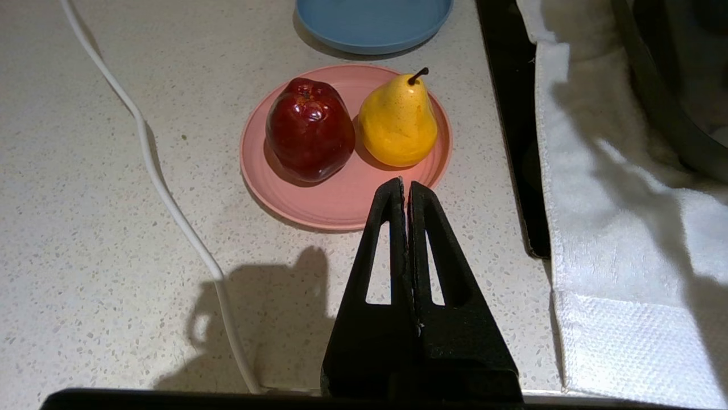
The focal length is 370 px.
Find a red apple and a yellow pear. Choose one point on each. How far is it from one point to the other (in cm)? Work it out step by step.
Red apple: pixel (309, 127), depth ≈ 28.2 cm
Yellow pear: pixel (398, 124), depth ≈ 31.5 cm
Offset in the image plane ≈ 7.1 cm
Depth offset = 31.5 - 28.2 = 3.3 cm
Total distance = sqrt(offset in the image plane^2 + depth offset^2) = sqrt(7.1^2 + 3.3^2) = 7.8 cm
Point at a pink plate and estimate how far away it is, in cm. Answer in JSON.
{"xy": [327, 205], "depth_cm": 33.2}
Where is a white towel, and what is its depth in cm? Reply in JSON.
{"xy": [638, 212], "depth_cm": 30.4}
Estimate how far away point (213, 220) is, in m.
0.33
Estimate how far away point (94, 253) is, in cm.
31.9
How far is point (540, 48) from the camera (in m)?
0.39
